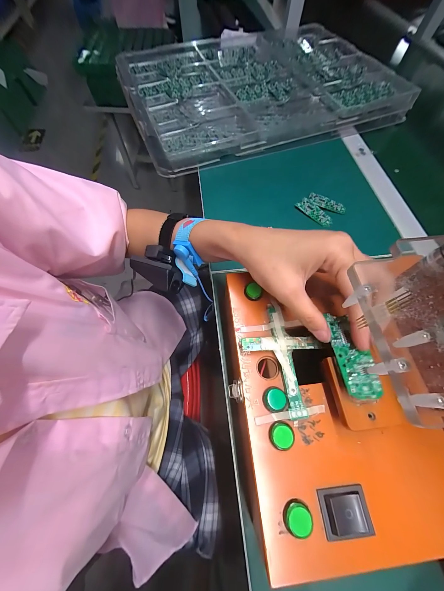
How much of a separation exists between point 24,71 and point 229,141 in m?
2.576

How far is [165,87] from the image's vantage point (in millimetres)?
475

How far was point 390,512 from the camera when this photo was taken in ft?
0.472

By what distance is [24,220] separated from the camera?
0.581 ft

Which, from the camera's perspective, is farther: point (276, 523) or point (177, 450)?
point (177, 450)

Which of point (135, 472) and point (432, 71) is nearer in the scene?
point (135, 472)

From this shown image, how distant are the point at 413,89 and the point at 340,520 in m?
0.711

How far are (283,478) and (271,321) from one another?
4.39 inches

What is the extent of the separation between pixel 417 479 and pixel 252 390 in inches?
4.91

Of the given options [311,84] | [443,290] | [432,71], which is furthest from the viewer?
[432,71]

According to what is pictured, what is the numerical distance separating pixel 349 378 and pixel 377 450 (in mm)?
60

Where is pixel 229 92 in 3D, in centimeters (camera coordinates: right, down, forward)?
(1.5, -43.2, 46.5)

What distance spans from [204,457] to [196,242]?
40.5 cm

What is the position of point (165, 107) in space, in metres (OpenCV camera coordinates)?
(-0.115, -0.386, 0.449)

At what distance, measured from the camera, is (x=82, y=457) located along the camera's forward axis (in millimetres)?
187

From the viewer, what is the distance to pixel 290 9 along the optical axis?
0.637 m

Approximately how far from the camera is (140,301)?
449 mm

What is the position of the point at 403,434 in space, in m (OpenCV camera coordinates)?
(0.135, 0.103, 0.162)

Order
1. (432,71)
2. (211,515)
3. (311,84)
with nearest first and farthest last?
1. (211,515)
2. (311,84)
3. (432,71)

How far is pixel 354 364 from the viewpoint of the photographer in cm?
15.6

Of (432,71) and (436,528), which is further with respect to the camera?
(432,71)

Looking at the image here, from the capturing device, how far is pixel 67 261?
219 mm

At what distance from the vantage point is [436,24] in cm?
67.4
